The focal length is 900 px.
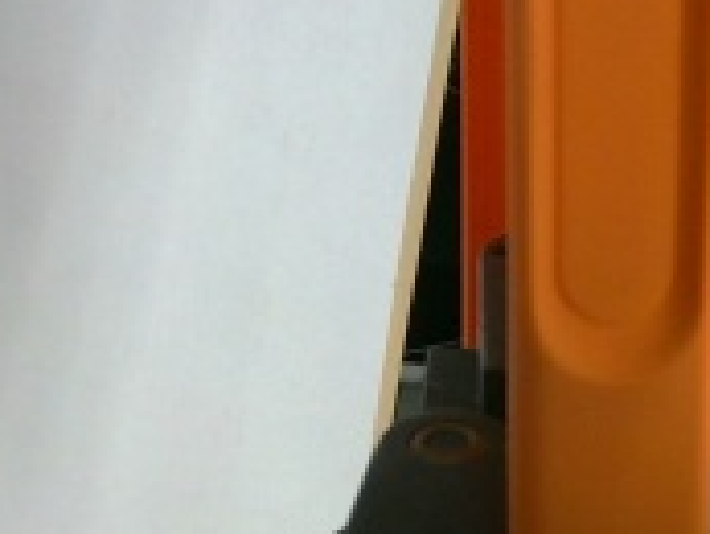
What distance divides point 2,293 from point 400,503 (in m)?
0.16

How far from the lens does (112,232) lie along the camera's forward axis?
0.782ft

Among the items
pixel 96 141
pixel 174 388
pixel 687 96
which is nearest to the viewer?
pixel 687 96

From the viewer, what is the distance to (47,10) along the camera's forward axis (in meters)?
0.21

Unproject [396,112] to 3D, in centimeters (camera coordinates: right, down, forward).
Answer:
(2.1, -7.3, 42.5)

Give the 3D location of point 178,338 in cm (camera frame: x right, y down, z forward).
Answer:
(-5.0, 2.1, 27.1)

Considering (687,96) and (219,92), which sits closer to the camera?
(687,96)

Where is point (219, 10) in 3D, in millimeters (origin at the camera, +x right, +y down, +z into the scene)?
(-39, -76, 273)

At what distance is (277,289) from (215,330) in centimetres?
4.3

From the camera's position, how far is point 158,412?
10.43 inches

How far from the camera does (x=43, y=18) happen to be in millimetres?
207

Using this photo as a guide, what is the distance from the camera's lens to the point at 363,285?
0.41 m

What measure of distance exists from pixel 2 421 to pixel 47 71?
78mm

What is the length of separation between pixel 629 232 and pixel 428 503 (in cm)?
3.0

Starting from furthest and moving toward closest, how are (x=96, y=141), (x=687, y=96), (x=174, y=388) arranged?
(x=174, y=388) > (x=96, y=141) > (x=687, y=96)

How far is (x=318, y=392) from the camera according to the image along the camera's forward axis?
0.37 meters

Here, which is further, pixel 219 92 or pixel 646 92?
pixel 219 92

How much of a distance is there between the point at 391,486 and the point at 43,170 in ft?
0.53

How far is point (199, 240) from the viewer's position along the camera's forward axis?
277mm

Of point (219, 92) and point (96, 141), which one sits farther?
point (219, 92)

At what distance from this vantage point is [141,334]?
254 mm

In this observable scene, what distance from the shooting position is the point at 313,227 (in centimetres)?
35.3
